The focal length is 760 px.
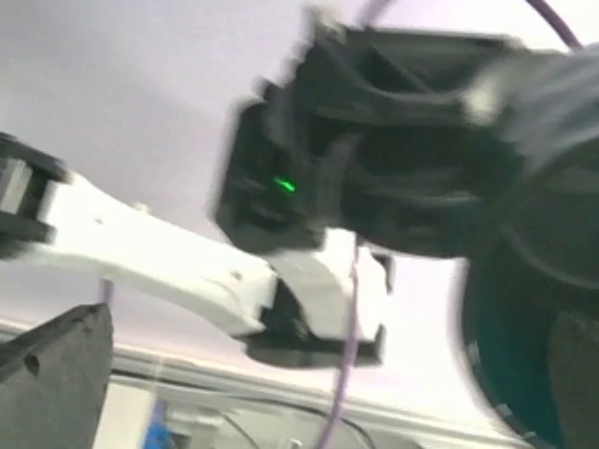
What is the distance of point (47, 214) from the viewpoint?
52.3 centimetres

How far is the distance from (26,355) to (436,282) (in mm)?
779

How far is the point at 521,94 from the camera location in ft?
0.84

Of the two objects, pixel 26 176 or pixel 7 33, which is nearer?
pixel 26 176

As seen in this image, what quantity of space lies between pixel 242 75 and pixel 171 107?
0.08 meters

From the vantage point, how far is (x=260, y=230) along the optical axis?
0.40 metres

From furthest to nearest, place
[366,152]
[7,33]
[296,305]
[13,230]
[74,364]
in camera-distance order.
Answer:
[7,33]
[296,305]
[13,230]
[366,152]
[74,364]

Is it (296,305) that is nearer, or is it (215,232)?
(296,305)

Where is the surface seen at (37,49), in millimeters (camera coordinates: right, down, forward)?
(-268, -180, 786)

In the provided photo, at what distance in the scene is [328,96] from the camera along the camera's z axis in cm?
22.6

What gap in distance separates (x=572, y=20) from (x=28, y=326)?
2.271ft

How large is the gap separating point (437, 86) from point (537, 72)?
0.04m

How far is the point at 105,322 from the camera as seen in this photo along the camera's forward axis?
0.15m

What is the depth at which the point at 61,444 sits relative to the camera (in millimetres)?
124

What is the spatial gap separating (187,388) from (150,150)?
0.28 metres

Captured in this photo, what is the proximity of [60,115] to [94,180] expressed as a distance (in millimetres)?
76

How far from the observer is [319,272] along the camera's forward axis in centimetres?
51.5

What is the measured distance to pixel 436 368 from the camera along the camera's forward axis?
2.922 feet

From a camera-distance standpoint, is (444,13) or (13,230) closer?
(13,230)

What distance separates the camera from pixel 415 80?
250 mm

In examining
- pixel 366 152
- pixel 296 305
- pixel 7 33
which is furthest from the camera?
pixel 7 33

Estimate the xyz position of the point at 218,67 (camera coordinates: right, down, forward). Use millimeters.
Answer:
(-84, -165, 796)

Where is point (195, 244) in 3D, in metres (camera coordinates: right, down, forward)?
(-0.079, 0.015, 0.589)
